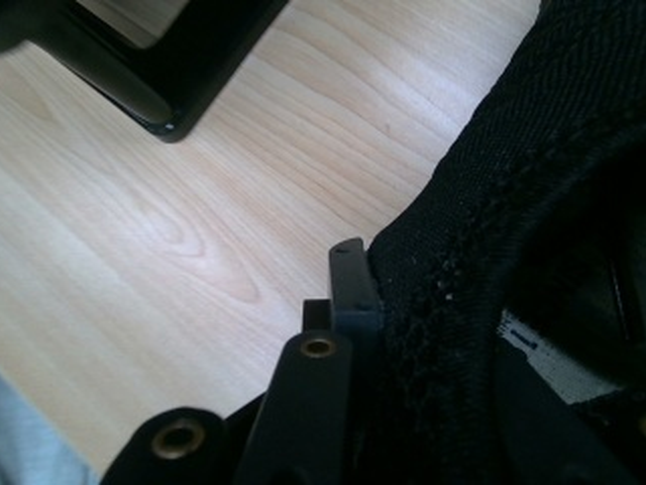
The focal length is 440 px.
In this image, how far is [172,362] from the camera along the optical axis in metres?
0.214

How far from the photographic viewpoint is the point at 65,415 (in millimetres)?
222

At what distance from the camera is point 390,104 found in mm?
208

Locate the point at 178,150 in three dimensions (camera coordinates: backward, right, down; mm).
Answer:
(-225, -73, -47)

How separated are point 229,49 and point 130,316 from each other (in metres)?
0.141

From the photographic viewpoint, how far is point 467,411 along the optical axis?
61 mm

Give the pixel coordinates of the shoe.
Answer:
(554,203)

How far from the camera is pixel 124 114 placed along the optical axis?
233 millimetres

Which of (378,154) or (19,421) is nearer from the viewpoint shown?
(378,154)

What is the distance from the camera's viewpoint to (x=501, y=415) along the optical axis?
0.196 feet

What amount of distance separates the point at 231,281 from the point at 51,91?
0.150m

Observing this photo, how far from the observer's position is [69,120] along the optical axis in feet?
0.785

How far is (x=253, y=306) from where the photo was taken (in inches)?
8.25

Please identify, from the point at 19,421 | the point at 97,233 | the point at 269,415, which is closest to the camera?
the point at 269,415

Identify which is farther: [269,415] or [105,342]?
[105,342]

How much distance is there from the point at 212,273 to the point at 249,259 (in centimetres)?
2.0

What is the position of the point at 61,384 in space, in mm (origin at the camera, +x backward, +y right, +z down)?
(-224, -132, 72)
